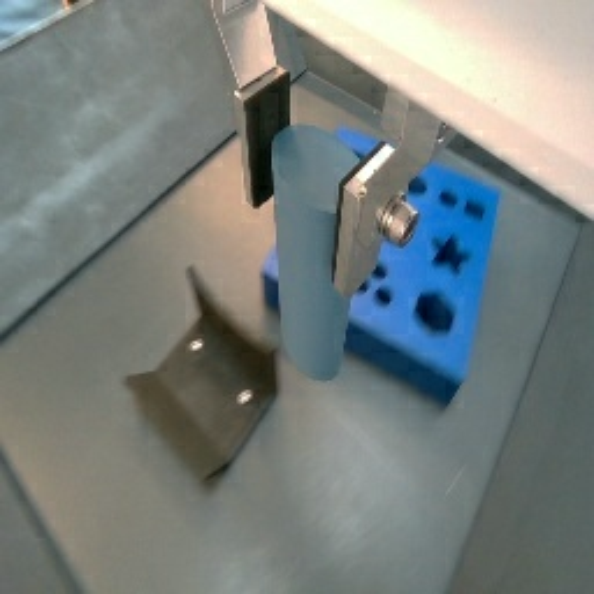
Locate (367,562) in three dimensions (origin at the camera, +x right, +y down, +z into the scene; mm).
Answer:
(71, 183, 329)

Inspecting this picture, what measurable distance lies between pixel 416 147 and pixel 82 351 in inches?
17.23

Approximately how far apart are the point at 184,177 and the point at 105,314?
0.655 ft

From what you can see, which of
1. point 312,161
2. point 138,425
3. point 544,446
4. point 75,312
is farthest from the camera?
point 75,312

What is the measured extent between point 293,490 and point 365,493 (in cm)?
7.1

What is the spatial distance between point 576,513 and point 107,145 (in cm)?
60.0

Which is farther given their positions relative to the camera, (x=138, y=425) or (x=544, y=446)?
(x=138, y=425)

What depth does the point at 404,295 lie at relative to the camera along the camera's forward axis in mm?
397

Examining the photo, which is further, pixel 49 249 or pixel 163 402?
pixel 49 249

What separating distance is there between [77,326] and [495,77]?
1.587 ft

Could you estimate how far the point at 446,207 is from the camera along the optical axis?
0.46 m

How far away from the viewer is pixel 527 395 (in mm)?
387

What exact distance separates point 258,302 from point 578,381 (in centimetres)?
34.7

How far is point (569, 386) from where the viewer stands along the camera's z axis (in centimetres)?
36.2

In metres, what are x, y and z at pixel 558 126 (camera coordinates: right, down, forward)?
(0.043, -0.020, 0.057)

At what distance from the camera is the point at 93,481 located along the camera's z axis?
0.36 meters

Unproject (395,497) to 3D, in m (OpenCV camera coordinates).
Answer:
(0.103, 0.148, 0.354)

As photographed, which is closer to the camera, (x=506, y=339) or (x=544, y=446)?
(x=544, y=446)

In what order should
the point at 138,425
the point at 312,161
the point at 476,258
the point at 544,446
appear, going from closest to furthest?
1. the point at 312,161
2. the point at 544,446
3. the point at 138,425
4. the point at 476,258

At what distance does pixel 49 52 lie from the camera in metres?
0.47

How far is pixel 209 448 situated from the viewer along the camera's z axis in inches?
14.18

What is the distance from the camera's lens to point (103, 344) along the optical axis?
0.43 m

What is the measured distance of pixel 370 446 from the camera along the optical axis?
1.232ft
